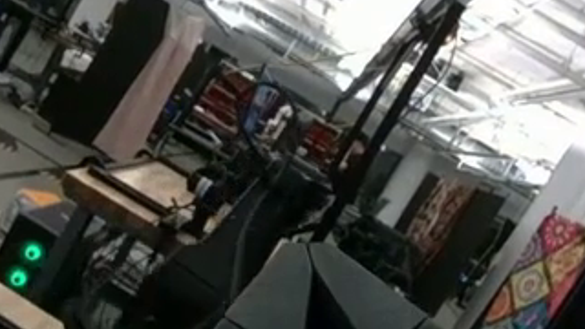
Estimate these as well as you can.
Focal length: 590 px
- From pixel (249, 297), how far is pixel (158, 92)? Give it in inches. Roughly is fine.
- 205 in
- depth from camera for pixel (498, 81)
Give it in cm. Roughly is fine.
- 481 cm
